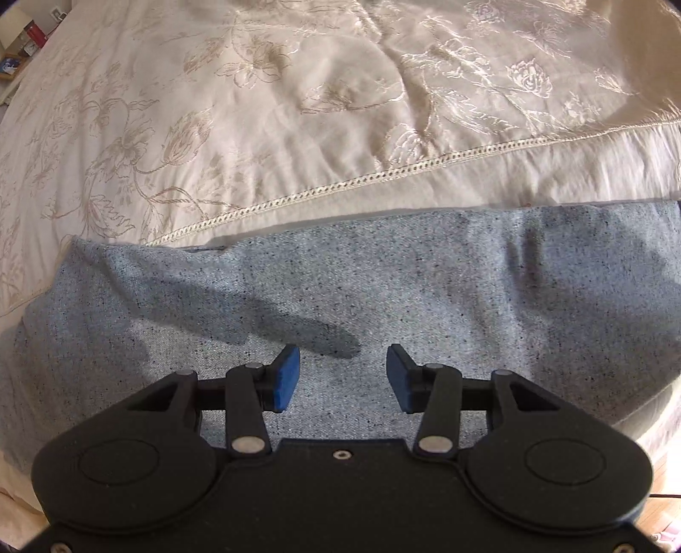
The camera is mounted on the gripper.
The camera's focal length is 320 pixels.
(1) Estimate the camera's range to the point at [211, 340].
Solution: 210 mm
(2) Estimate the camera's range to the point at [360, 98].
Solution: 237 mm
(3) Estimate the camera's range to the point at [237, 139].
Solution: 242 mm
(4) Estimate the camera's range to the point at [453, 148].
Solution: 233 mm
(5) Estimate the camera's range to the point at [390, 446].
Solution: 62 mm
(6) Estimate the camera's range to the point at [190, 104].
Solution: 253 mm
